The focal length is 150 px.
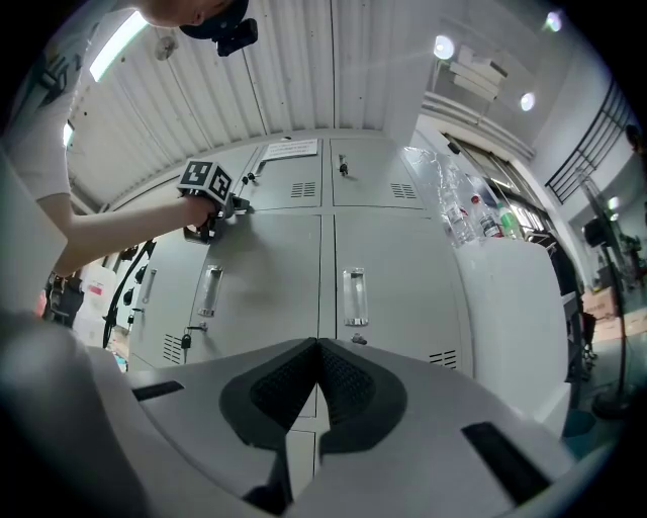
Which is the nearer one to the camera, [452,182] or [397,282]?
[397,282]

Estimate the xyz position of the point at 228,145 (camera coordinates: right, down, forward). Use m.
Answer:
(-1.006, -1.319, 1.303)

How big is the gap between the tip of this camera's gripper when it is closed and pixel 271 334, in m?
0.186

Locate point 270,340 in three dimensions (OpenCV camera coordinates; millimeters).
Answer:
(-88, 138, 252)

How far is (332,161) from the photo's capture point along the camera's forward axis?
1.520 ft

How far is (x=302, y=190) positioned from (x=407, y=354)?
0.455 meters

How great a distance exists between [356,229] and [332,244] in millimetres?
69

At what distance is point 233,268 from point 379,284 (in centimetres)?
31.2

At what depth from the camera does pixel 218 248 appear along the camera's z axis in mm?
342

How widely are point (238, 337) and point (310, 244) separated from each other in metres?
0.239

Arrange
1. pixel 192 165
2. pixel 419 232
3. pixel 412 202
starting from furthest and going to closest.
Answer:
pixel 412 202 > pixel 419 232 > pixel 192 165

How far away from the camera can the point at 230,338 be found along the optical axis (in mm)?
254

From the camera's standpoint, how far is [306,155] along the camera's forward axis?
1.611 ft

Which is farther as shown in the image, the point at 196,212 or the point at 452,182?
the point at 452,182

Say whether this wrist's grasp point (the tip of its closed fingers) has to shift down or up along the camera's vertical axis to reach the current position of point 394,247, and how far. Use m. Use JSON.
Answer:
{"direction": "up", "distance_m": 0.088}

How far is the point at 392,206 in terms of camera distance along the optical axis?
0.363m

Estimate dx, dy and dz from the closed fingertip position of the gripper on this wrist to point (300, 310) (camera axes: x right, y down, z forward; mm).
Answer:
(-27, 32, 166)

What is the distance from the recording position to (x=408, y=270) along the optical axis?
28.8cm

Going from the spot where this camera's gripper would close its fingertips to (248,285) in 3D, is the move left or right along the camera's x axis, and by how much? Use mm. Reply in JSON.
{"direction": "left", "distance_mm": 140}

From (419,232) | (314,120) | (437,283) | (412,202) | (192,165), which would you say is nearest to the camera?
(192,165)

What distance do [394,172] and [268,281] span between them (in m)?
0.499

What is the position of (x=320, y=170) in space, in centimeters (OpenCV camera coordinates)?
(0.5, -29.7, 44.4)

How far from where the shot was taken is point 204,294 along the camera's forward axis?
0.293m

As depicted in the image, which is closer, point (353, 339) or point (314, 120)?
point (353, 339)

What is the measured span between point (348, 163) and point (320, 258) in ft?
1.201

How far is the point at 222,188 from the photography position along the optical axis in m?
0.256

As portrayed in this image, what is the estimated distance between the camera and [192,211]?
0.235 metres
